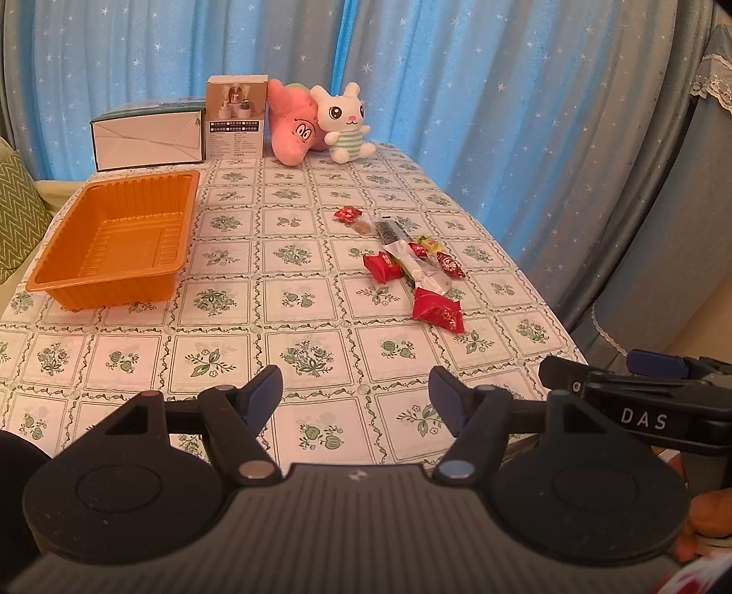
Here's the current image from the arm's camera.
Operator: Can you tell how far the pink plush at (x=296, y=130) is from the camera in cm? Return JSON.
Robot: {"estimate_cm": 70.0}
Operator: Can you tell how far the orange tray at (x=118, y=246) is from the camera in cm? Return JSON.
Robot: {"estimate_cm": 42.7}
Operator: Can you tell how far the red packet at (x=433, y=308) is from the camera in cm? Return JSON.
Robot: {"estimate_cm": 39.5}
